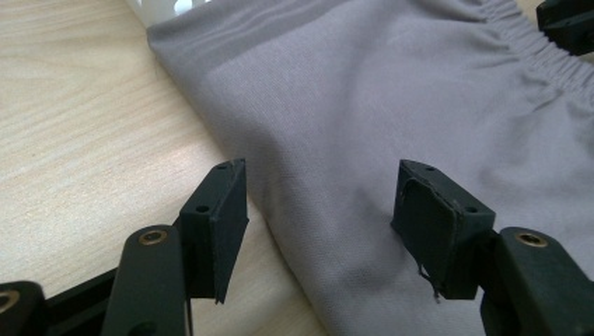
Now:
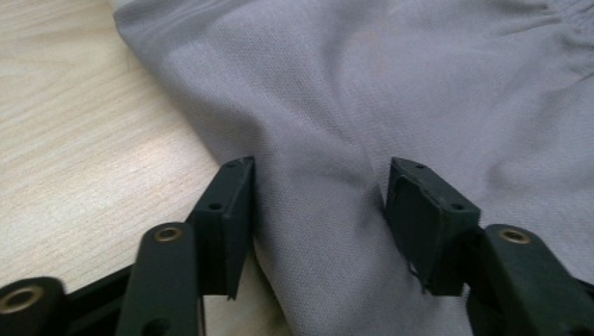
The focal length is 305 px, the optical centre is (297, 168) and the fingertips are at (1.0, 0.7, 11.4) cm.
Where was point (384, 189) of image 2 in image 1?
[392, 192]
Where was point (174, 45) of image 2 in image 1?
[211, 65]
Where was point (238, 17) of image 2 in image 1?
[268, 44]
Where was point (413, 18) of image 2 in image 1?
[408, 49]
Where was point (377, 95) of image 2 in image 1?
[388, 113]
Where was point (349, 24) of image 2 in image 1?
[361, 52]
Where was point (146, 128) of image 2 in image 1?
[179, 134]
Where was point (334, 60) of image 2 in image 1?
[351, 84]
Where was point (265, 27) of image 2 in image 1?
[292, 53]
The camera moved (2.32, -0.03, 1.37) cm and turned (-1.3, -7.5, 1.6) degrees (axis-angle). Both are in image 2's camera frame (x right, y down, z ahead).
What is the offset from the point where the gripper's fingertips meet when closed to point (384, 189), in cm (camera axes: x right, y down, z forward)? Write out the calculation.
In image 1: (392, 192)
Lens distortion: small
Without the rotation = (392, 192) rotated by (1.3, 7.5, -1.6) degrees = (438, 183)
Shift in x = 438 - 384 = 54 px
Pixels from centre = 438 - 297 = 141 px
Depth = (focal length · move right - pixels from centre · move ahead) / shift = (305 · 2.32 - 141 · 1.37) / 54 = (707.6 - 193.17) / 54 = 514.43 / 54 = 9.5 cm
Right of the camera = (x - centre x) · depth / focal length = (384 - 297) · 9.5 / 305 = 2.7 cm
Down from the camera = (y - centre y) · depth / focal length = (189 - 168) · 9.5 / 305 = 0.7 cm
Offset = (right, down, depth) - fingertips = (2.7, 0.7, 9.5) - (1.0, 0.7, 11.4) = (1.7, 0.0, -1.9) cm
Between the fingers? yes
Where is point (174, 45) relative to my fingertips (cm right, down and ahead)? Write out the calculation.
In image 1: (211, 65)
Lens distortion: small
Without the rotation = (211, 65) rotated by (1.3, 7.5, -1.6) degrees = (249, 62)
Shift in x = 249 - 174 = 75 px
Pixels from centre = 249 - 297 = -48 px
Depth = (focal length · move right - pixels from centre · move ahead) / shift = (305 · 2.32 - (-48) · 1.37) / 75 = (707.6 - (-65.76)) / 75 = 773.36 / 75 = 10.3 cm
Right of the camera = (x - centre x) · depth / focal length = (174 - 297) · 10.3 / 305 = -4.2 cm
Down from the camera = (y - centre y) · depth / focal length = (45 - 168) · 10.3 / 305 = -4.2 cm
Offset = (right, down, depth) - fingertips = (-4.2, -4.2, 10.3) - (1.0, 0.7, 11.4) = (-5.2, -4.9, -1.1) cm
Between the fingers? no
